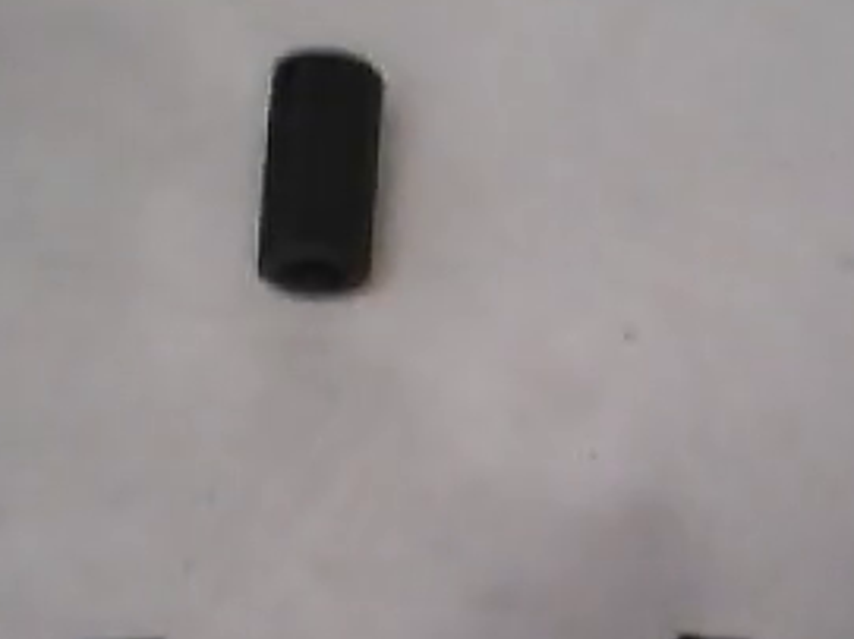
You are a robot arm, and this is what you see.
Q1. Find the true width of the single black sleeve.
A1. 0.018 meters

Q2. What's the span of the single black sleeve along its longest direction?
A2. 0.039 meters

